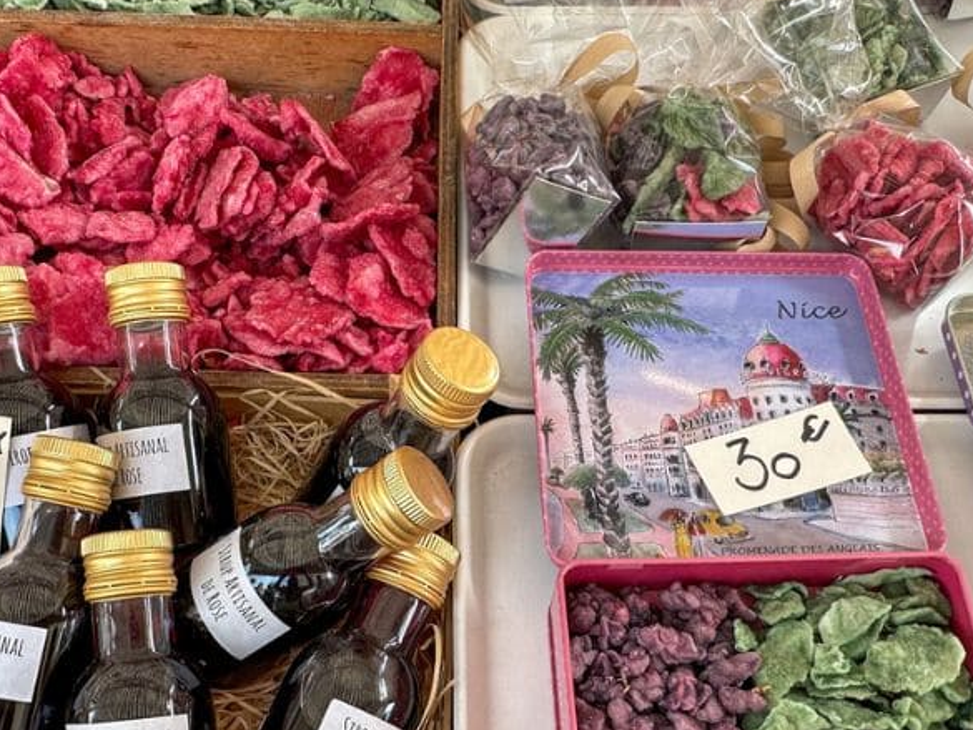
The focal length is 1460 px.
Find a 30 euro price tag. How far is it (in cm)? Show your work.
Pixel: (779, 459)
Edge pixels: (701, 476), (857, 443)
Span in pixels = sqrt((857 - 701)**2 + (476 - 443)**2) = 159 px
Physical span ~ 6.6 cm
Distance = focal length * physical span / span in pixels = 1460 * 6.6 / 159 = 60.6 cm
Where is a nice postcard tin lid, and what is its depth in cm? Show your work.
Pixel: (719, 408)
Edge pixels: (536, 361), (923, 463)
Span in pixels = sqrt((923 - 536)**2 + (463 - 361)**2) = 400 px
Physical span ~ 16.8 cm
Distance = focal length * physical span / span in pixels = 1460 * 16.8 / 400 = 61.3 cm
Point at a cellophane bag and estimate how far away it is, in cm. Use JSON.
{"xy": [907, 203], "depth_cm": 63.9}
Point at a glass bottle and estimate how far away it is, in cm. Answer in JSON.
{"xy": [138, 717], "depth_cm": 46.2}
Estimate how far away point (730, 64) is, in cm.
68.8
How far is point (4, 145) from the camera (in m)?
0.681
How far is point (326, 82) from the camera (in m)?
0.753
